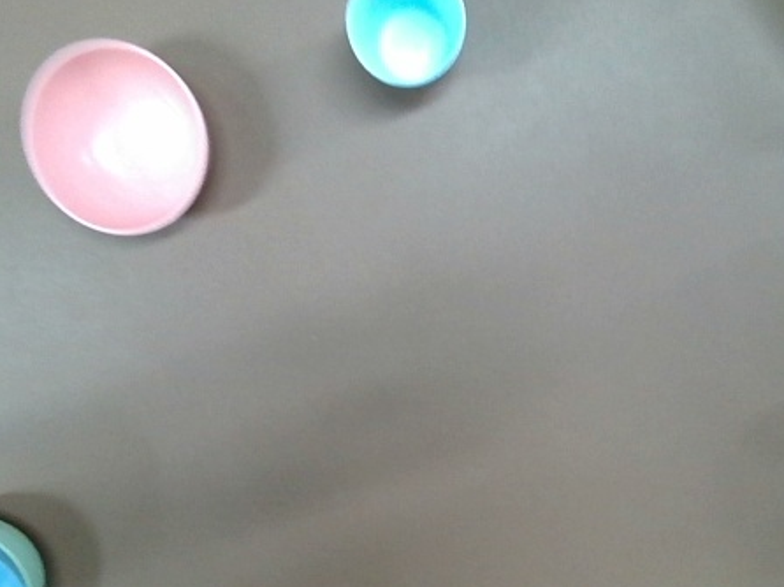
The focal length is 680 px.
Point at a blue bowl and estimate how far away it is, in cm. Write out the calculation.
Position in the image: (406, 14)
Endpoints: (347, 21), (464, 21)
Size in pixels = 464 − 347 = 117 px
True size ≈ 8.0 cm
Distance = focal length × true size ÷ size in pixels = 680 × 8.0 ÷ 117 = 46.5 cm
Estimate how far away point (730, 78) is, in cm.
50.3
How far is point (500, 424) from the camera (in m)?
0.583
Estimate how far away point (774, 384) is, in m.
0.562
